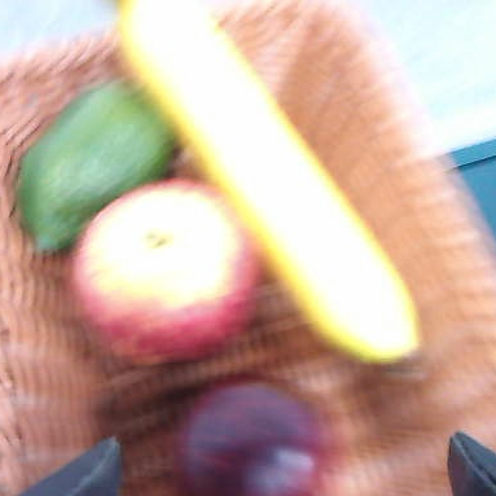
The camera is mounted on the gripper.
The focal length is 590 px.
Between the plum located at (251, 460) and the banana located at (264, 194), how far is it, in inches? Tell me briefly.
Answer:
~4.4 inches
Tell which is farther away: the wicker basket located at (5, 389) or the banana located at (264, 194). Answer in a sentence.
Answer:
The banana sits farther back.
Compare the depth of the plum located at (251, 460) and the green fruit located at (90, 161). Which is farther? Tell me briefly.
Answer:
Looks like the green fruit.
Width of the red-yellow peach-like fruit located at (162, 266) please. (Unit: inches) Answer in a sentence.
Answer:
My estimate is 2.5 inches.
Estimate the distance from the camera to the red-yellow peach-like fruit located at (162, 266). (Unit: inches) Tell me briefly.
Answer:
Close to 8.2 inches.
